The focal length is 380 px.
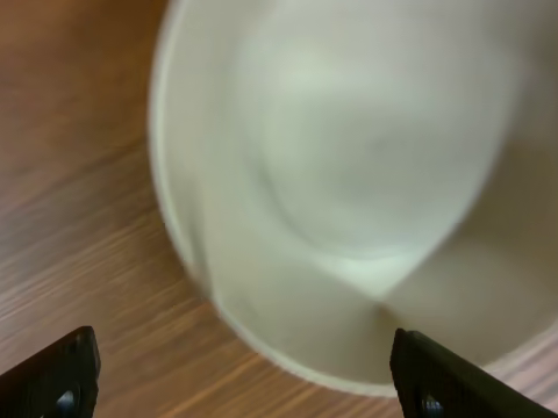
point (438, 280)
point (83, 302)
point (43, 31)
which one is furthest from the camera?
point (438, 280)

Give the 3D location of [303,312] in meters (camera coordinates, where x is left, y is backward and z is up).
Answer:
(-0.011, -0.164, -0.045)

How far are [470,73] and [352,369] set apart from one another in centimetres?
14.5

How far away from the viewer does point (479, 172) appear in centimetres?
19.2

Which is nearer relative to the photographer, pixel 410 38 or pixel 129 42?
pixel 129 42

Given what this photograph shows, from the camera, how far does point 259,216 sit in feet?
0.560

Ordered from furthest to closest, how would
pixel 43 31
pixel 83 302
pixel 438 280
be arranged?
pixel 438 280, pixel 83 302, pixel 43 31

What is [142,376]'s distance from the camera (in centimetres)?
17.4

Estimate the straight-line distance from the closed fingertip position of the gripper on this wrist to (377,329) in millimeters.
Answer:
87

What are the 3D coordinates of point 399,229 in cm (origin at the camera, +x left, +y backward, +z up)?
(-5.9, -19.0, -1.0)

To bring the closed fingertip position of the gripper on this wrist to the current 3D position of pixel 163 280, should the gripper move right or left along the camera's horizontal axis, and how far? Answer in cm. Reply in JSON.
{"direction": "left", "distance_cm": 4.6}

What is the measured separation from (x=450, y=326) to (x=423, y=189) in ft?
0.211

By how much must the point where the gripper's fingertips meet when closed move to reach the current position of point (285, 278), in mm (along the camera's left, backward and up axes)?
(-9, -76, 3)

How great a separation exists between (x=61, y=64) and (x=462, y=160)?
186 millimetres

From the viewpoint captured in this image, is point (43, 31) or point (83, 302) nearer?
point (43, 31)

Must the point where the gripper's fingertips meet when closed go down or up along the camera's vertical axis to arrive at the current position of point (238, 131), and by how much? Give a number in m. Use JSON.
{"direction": "up", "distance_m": 0.068}

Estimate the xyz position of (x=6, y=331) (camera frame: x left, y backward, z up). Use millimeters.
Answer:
(118, -155, -53)

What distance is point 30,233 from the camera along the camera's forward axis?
151 millimetres

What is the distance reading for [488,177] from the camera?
7.53 inches

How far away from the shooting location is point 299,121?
0.556 ft

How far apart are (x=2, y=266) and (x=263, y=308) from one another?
111mm

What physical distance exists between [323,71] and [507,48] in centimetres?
8.8

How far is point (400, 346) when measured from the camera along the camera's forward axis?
94 mm

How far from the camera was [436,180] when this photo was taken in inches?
7.46

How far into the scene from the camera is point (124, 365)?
0.171 m

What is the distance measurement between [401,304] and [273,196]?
77 millimetres
